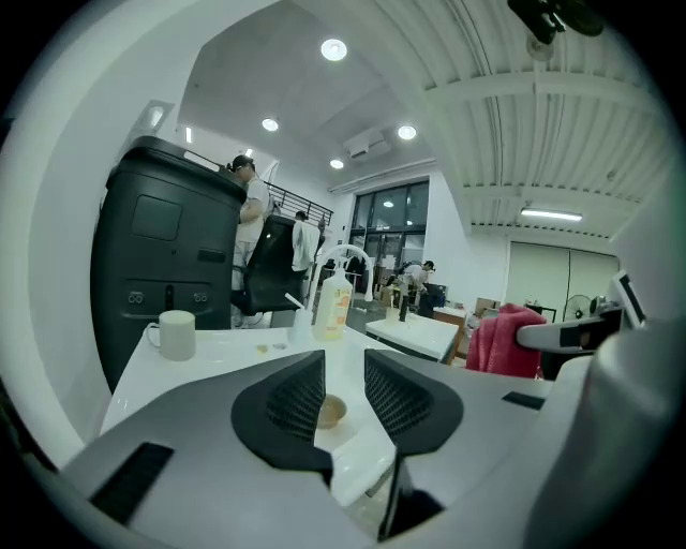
Looking through the camera, pixel (391, 163) is about 5.20 m away.
From where the picture was taken, pixel (321, 203) is about 6.75 m away.
The direct distance between pixel (437, 332) and pixel (385, 213) works out to 5.99 m.
Of pixel (337, 143) and pixel (481, 351), the camera is farther from pixel (337, 143).
Along the optical axis, pixel (438, 209) lies beyond pixel (437, 332) by 3.52 m.
The depth of pixel (385, 213) is 6.12 m.
The vector from pixel (481, 351) to pixel (438, 209) has a length of 5.50 m.
